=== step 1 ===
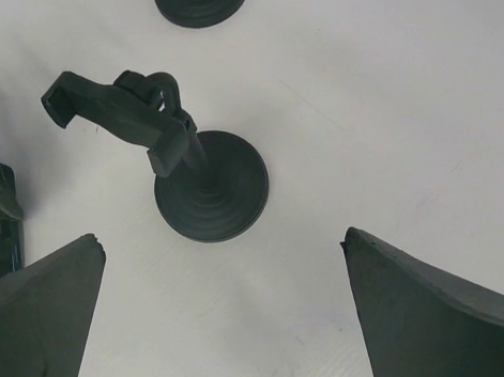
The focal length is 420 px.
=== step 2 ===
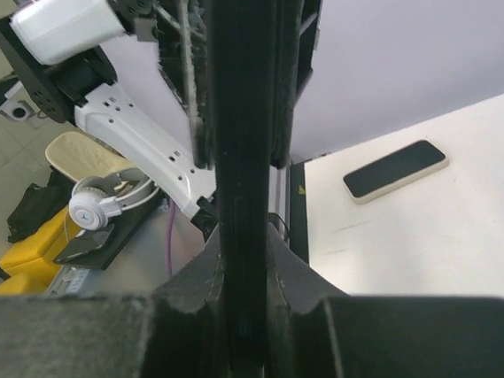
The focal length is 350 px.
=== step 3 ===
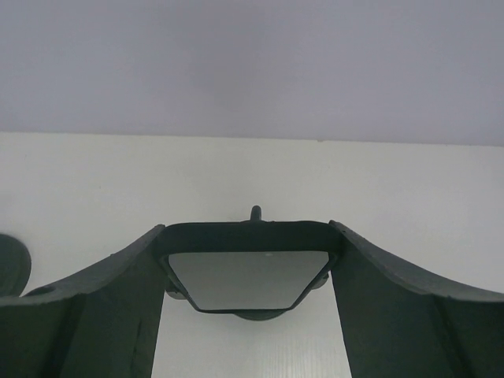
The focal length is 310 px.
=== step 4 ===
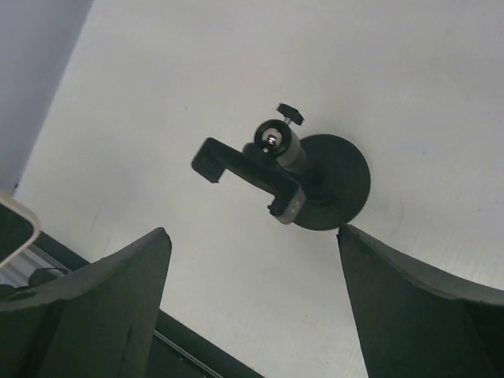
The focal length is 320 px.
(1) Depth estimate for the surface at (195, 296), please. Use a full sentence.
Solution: In this image, the depth of the surface at (195, 296) is roughly 41.4 centimeters.
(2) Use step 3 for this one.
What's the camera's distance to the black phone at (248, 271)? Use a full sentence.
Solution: Measured from the camera, the black phone at (248, 271) is 13.3 centimeters away.
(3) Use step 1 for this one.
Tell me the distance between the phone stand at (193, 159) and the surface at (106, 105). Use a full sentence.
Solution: A straight line from the phone stand at (193, 159) to the surface at (106, 105) would be 13.0 centimeters long.
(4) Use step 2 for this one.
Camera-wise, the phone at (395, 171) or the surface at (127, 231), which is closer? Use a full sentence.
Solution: Looking at the phone at (395, 171) and the surface at (127, 231), the camera sits closer to the phone at (395, 171).
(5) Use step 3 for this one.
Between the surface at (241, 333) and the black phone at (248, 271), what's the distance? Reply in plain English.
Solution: Straight-line distance, the surface at (241, 333) to the black phone at (248, 271): 27.6 centimeters.
